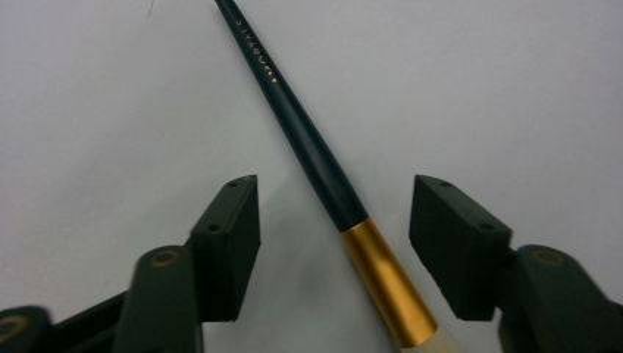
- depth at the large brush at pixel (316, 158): 104mm
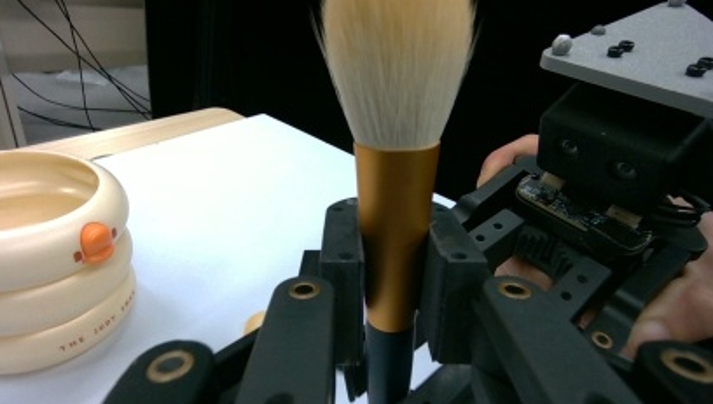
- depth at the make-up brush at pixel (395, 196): 80mm
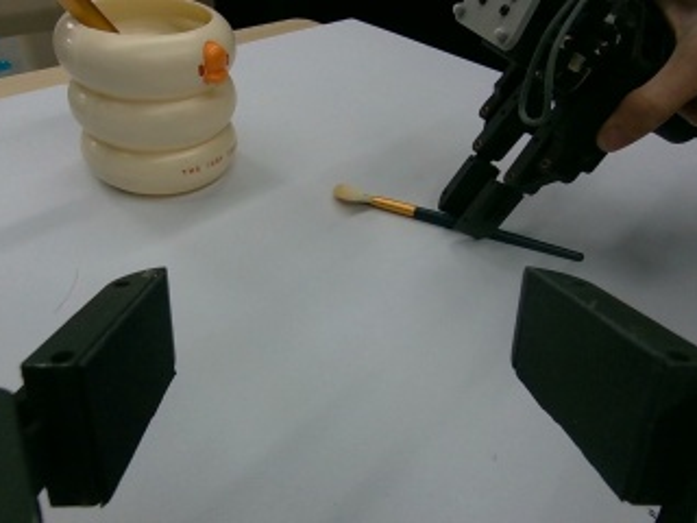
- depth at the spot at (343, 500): 178mm
